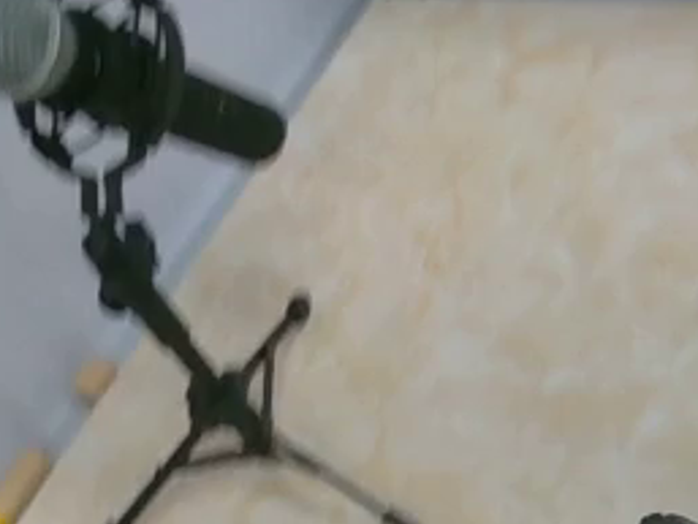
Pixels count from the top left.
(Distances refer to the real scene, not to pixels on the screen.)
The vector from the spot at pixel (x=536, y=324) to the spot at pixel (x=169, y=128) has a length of 23.3 cm.
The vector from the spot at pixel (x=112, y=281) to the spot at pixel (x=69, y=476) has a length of 22.7 cm.
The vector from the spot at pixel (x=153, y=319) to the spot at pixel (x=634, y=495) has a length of 25.3 cm.
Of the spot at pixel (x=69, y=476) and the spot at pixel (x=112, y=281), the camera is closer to the spot at pixel (x=112, y=281).
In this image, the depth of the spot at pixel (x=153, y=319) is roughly 57.8 cm.
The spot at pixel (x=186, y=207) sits 83.9 cm from the camera.
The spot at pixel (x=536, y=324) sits 67.3 cm from the camera.
